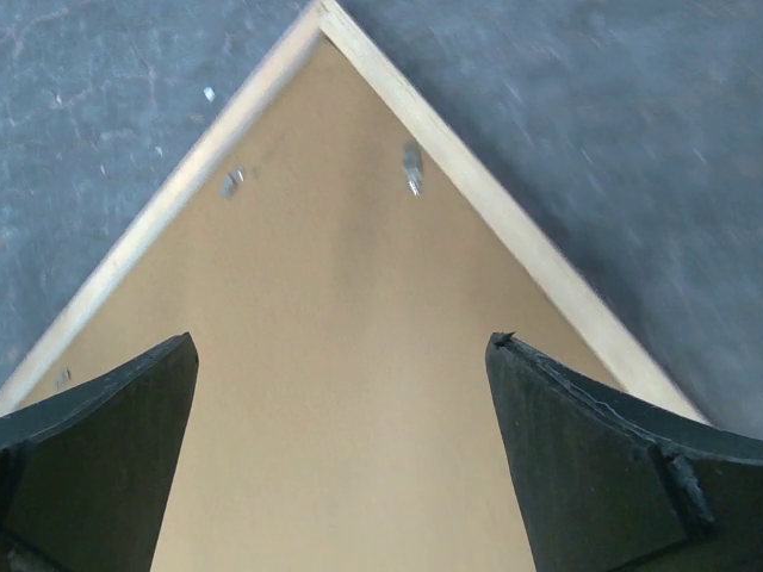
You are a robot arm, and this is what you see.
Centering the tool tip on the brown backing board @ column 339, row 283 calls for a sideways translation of 0.2 cm left.
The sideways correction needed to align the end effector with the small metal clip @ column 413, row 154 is 3.6 cm right.
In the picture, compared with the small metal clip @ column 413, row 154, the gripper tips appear lower.
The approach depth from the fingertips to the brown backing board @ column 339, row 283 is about 10.3 cm.
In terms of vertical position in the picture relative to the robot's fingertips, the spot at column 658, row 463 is further down.
